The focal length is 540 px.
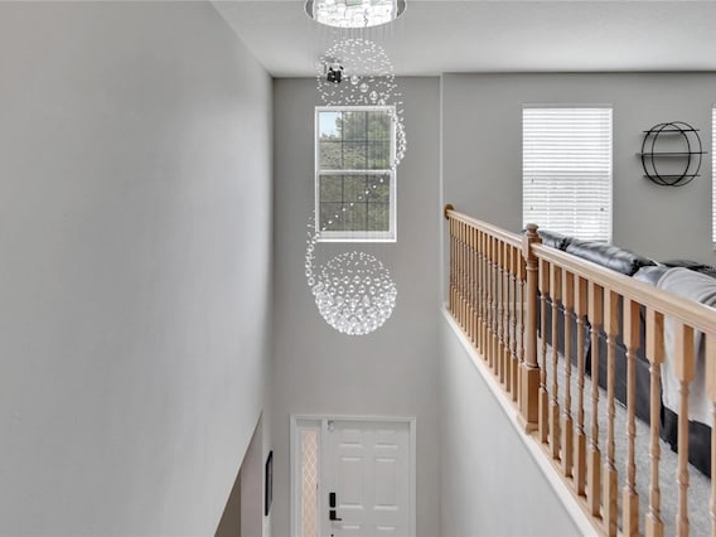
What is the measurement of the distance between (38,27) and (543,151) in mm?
4786

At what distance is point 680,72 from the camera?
518 centimetres

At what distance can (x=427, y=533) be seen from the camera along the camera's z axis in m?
5.74

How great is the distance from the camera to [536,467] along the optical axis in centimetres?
232

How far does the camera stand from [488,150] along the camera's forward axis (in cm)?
530

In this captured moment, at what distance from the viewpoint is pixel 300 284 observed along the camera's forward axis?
564 centimetres

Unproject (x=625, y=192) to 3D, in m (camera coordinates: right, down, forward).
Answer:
(2.60, -0.74, 5.32)

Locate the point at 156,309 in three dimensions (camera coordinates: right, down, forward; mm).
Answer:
(-879, 179, 2345)

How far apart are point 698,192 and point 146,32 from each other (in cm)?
517

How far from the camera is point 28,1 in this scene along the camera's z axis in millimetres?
1374

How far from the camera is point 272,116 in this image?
216 inches

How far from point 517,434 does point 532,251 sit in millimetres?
885

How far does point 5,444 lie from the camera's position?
1.32 meters

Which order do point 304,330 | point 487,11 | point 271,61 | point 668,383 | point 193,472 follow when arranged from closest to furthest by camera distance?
point 668,383, point 193,472, point 487,11, point 271,61, point 304,330

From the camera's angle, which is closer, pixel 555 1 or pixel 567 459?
pixel 567 459

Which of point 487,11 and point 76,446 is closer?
point 76,446

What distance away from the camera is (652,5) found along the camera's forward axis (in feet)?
11.3

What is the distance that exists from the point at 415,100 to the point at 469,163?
85cm

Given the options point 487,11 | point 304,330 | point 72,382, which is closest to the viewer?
point 72,382

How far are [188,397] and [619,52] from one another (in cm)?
424

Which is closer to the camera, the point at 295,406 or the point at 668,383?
the point at 668,383

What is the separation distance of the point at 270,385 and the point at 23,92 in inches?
178

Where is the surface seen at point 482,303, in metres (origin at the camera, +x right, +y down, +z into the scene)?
(0.84, 0.24, 3.69)
